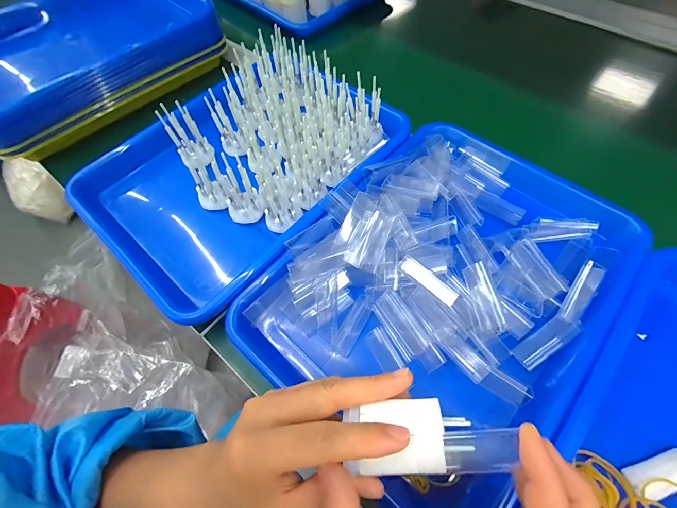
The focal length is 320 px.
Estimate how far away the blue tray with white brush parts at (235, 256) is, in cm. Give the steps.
Endpoints: (164, 314), (388, 105)
True size ≈ 34.5 cm
Apparent size = √((388 - 164)² + (314 - 105)²) = 306 px
Depth = focal length · true size / apparent size = 320 · 34.5 / 306 = 36.1 cm
